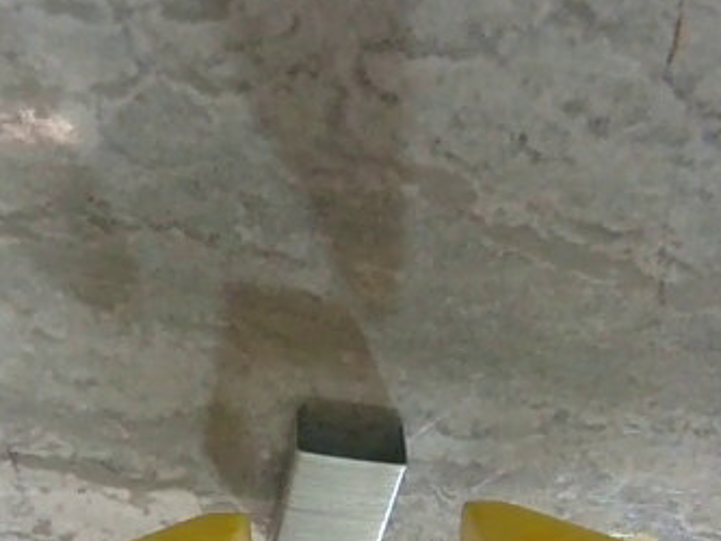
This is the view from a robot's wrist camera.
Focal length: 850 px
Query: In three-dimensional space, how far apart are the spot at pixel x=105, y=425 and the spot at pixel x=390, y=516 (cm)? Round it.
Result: 4 cm
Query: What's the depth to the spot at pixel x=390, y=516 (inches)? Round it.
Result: 4 in
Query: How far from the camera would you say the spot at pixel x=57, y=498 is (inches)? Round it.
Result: 4 in
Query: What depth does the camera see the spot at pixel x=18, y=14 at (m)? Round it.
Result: 0.07 m
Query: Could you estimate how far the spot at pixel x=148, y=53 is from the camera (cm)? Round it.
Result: 7 cm
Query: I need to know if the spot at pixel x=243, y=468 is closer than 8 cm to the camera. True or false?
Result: false
